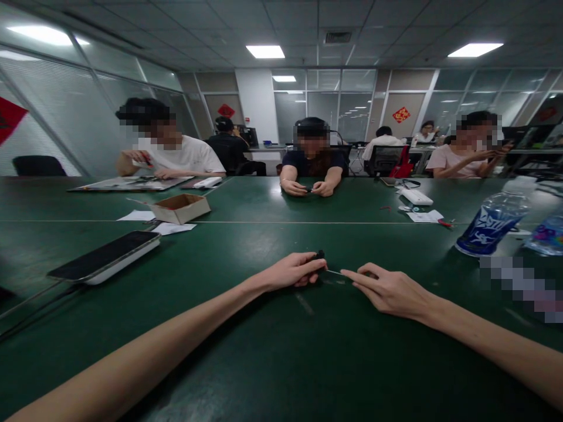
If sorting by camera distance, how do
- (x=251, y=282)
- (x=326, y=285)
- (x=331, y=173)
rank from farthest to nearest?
(x=331, y=173), (x=326, y=285), (x=251, y=282)

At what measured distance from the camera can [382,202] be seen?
66.4cm

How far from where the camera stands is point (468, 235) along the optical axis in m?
0.34

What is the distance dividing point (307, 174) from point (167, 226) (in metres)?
0.76

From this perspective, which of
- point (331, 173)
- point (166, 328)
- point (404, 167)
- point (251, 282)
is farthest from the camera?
point (404, 167)

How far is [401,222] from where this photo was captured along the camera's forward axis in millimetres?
522

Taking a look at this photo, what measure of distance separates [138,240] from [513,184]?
31.34 inches

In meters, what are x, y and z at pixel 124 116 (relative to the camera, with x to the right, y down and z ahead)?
(-0.757, -0.622, 1.053)

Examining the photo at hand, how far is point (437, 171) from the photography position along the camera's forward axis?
116.4 cm

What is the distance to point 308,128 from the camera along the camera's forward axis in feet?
3.17

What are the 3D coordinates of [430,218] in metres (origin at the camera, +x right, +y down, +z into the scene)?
(0.490, 0.031, 0.524)

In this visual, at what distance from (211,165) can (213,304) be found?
1.21 meters

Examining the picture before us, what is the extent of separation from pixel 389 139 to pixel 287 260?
93.13 inches

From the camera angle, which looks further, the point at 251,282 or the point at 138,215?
the point at 138,215

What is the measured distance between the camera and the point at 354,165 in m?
3.01

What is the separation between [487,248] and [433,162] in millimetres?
1209

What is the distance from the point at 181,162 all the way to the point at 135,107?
15.21 inches

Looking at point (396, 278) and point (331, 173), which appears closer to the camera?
point (396, 278)

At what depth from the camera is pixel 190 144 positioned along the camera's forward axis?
1.25 metres

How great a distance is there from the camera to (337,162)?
1.04 metres

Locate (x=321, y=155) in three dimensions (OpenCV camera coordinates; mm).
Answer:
(241, -431, 1044)

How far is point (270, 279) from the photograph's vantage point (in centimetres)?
29.6

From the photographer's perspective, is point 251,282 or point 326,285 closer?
point 251,282
